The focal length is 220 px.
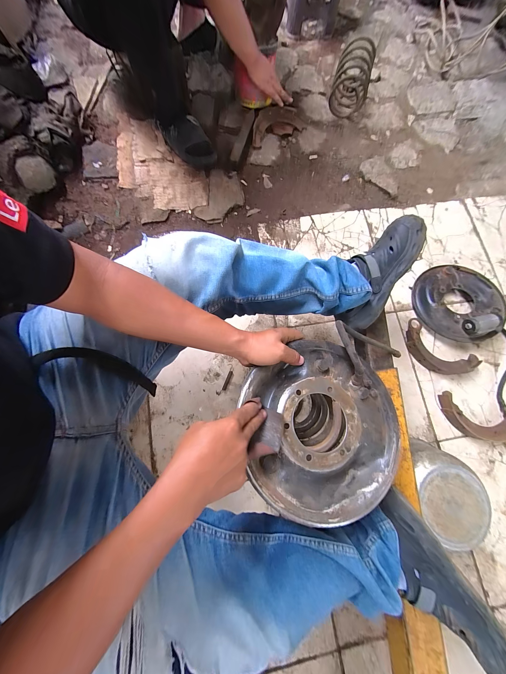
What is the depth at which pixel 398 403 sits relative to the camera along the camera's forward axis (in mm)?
505

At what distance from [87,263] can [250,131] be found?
2.965 feet

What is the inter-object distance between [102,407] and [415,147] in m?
1.334

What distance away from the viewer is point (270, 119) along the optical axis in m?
0.856

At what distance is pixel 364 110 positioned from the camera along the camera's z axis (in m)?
0.895

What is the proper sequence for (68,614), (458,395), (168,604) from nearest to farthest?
(68,614), (168,604), (458,395)

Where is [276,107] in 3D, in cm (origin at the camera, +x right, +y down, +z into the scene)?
(8.7, -84.0, 82.2)

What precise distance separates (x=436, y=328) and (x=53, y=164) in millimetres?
1308

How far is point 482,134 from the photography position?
931 millimetres

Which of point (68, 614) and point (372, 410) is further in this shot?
point (372, 410)

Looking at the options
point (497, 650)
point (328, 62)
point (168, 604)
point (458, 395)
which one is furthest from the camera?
point (328, 62)

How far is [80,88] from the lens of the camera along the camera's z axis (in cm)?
81.6

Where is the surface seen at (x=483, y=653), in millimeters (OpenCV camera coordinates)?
(335, 460, 326)

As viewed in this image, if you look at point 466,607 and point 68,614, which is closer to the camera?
point 68,614

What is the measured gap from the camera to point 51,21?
2.789 feet

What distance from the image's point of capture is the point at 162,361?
0.389 m

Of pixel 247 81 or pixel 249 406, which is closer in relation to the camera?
pixel 249 406

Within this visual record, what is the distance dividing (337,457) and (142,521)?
0.275m

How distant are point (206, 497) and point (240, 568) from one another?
201mm

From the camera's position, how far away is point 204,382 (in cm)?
66.2

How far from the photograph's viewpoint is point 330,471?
0.347m

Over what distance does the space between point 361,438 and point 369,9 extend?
5.994 feet

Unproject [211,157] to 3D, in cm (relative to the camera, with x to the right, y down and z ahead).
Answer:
(-14.6, -63.3, 79.0)
